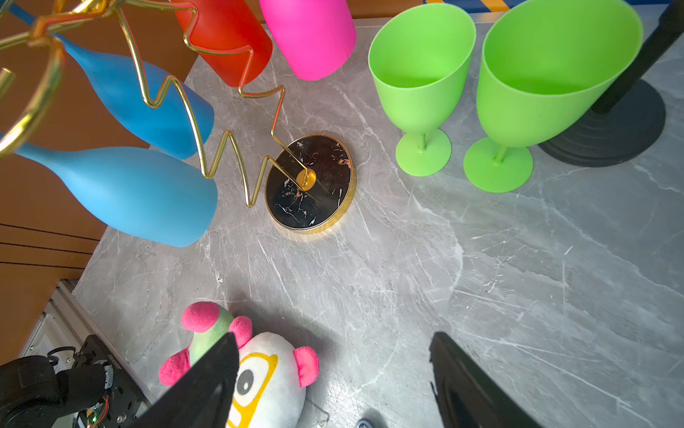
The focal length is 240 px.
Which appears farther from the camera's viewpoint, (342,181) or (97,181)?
(342,181)

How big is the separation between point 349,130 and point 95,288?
2.074ft

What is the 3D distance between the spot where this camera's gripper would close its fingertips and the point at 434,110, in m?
0.20

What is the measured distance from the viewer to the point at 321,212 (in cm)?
35.2

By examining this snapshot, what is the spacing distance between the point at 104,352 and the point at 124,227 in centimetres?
41.7

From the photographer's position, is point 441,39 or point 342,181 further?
point 342,181

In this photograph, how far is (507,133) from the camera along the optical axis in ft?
0.65

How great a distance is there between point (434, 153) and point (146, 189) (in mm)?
331

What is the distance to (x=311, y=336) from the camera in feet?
1.07

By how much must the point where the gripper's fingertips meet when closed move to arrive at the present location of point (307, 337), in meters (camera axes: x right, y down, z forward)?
(-0.035, 0.116, 0.233)

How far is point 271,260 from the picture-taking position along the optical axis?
383 mm

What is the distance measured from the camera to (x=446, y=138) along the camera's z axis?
33.5cm

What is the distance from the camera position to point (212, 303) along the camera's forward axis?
337 millimetres

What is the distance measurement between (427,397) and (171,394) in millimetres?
286

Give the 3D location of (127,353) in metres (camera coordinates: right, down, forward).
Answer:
(-0.378, 0.250, 0.438)

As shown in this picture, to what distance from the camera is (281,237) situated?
1.277 feet

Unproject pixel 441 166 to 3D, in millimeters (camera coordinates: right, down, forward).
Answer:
(147, -52, 327)

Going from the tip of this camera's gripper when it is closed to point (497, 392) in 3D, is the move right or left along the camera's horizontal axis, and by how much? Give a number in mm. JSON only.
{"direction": "right", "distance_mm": 45}

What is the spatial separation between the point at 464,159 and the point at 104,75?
407 mm

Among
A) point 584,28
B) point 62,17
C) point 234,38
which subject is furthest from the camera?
point 234,38

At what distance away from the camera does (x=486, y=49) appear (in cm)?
18.1

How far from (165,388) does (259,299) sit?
8.36 inches

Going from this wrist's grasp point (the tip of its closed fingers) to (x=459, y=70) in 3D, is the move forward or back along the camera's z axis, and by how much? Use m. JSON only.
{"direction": "forward", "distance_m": 0.087}

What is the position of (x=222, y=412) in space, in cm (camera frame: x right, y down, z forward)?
(-3.8, 6.6, 8.2)

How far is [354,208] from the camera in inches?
14.05

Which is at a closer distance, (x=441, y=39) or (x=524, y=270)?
(x=441, y=39)

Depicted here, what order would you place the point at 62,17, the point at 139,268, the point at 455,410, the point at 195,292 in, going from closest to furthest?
the point at 455,410, the point at 62,17, the point at 195,292, the point at 139,268
